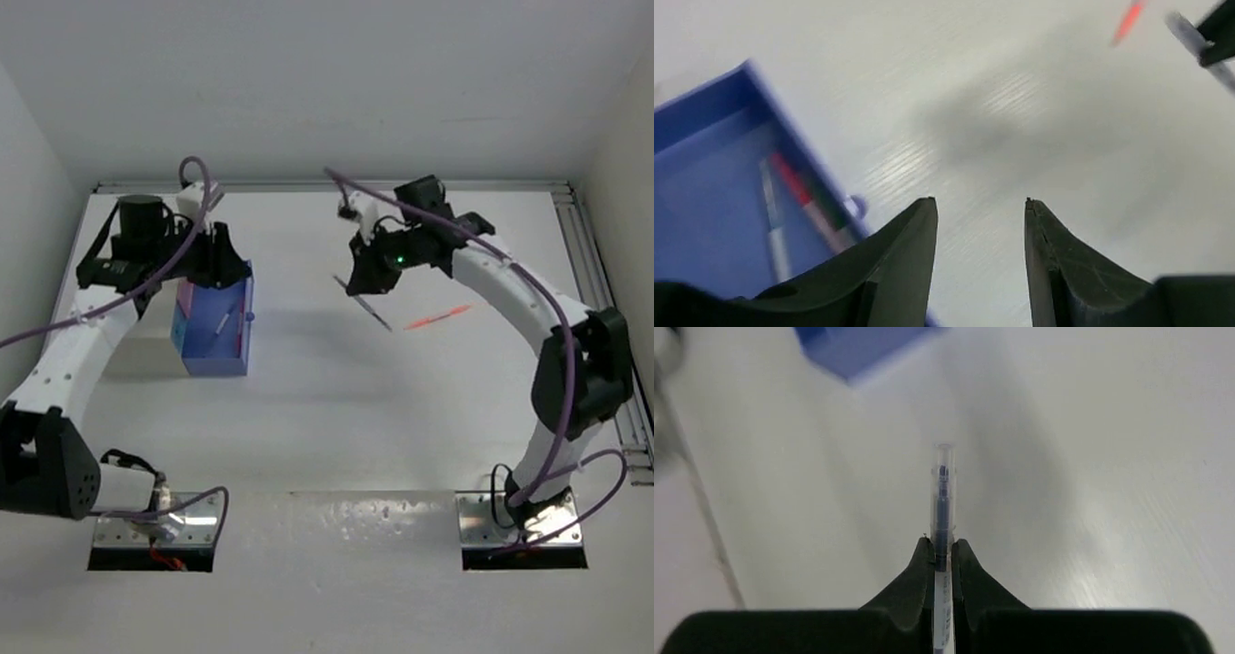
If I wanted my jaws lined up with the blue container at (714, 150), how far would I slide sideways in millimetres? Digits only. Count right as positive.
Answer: -197
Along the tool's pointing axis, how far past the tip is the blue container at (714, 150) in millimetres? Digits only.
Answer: 130
